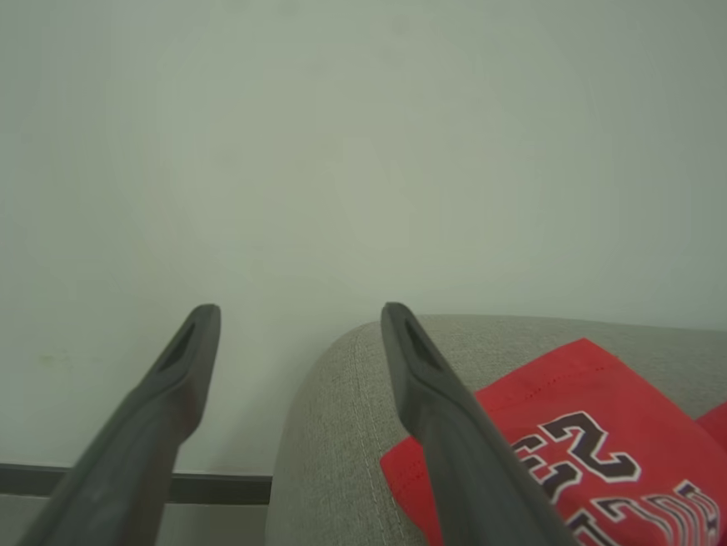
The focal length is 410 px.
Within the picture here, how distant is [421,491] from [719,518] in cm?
9.3

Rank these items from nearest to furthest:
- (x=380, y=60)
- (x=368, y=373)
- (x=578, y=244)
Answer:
(x=368, y=373)
(x=380, y=60)
(x=578, y=244)

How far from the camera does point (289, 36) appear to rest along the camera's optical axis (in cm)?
29.4

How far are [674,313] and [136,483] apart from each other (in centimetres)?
51.4

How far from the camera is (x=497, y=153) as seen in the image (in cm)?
34.8

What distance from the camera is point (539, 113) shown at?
0.340 m

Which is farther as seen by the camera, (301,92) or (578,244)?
(578,244)

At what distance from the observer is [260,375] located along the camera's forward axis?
408 millimetres

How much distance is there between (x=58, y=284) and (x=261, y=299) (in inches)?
7.20

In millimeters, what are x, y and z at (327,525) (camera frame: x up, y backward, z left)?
(-131, -201, 18)

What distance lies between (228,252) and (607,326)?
1.153 ft

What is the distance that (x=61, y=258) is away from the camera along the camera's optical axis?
329 millimetres

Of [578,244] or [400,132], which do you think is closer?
[400,132]

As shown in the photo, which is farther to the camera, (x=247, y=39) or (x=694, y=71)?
(x=694, y=71)

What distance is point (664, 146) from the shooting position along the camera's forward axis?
0.364m

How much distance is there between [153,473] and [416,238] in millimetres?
320

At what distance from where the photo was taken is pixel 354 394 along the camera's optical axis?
0.261m

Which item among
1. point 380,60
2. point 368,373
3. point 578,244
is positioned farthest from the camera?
point 578,244

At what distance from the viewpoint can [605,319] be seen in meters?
0.431

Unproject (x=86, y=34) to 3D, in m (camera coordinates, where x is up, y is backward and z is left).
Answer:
(0.167, -0.272, 0.192)

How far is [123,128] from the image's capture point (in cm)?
29.9

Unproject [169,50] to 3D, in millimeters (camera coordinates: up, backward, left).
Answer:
(157, -285, 137)

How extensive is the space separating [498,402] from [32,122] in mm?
366
